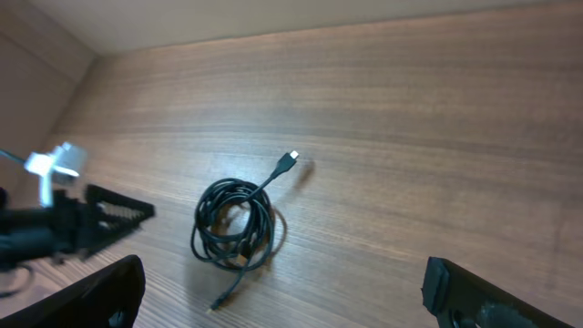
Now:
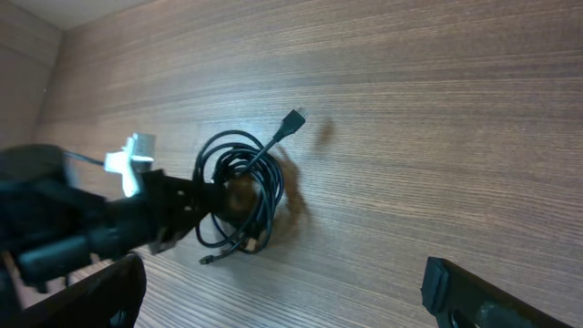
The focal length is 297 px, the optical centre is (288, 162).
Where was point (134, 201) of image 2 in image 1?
moved
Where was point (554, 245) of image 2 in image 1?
[518, 296]
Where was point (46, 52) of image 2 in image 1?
[76, 70]
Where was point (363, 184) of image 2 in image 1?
[360, 227]
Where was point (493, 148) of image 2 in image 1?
[472, 208]
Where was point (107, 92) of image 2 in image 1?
[129, 114]
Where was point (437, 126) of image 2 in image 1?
[427, 184]
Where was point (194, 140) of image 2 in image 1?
[208, 169]
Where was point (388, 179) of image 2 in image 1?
[382, 224]
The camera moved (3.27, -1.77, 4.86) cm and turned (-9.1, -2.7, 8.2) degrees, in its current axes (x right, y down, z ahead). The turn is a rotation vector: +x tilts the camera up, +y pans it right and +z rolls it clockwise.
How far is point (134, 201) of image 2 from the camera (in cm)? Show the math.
In image 1: it moved, so can't triangulate
Estimated depth ~ 29.6 cm
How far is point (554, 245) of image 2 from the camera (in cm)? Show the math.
In image 1: (518, 296)
Lens distortion: small
With the camera's turn undone = (518, 296) rotated by (9.1, 2.7, -8.2) degrees = (543, 213)
Disparity in y = 213 - 245 = -32 px
Pixels from centre = 213 - 162 = 51 px
Depth = (focal length * move down - pixels from centre * move ahead) / disparity = (297 * (-1.77) - 51 * 4.86) / (-32) = (-525.69 - 247.86) / (-32) = -773.55 / (-32) = 24.2 cm
